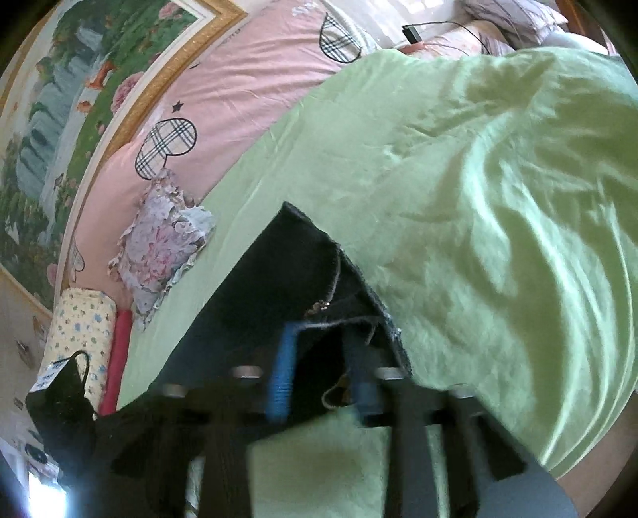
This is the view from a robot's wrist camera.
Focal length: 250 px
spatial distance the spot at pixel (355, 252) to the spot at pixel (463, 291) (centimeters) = 8.9
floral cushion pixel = (164, 243)
